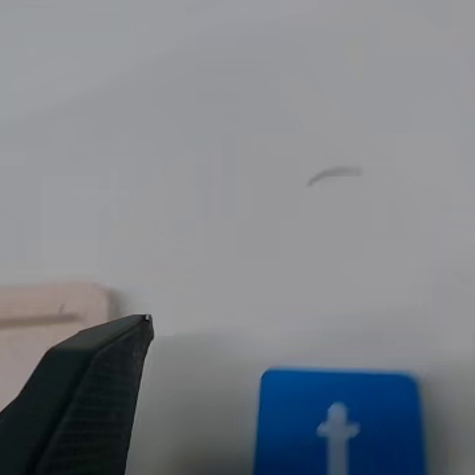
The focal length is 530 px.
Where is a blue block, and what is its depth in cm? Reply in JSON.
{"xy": [340, 474], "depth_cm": 9.1}
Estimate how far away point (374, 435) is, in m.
0.10
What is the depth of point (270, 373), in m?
0.10
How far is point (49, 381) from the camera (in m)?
0.07
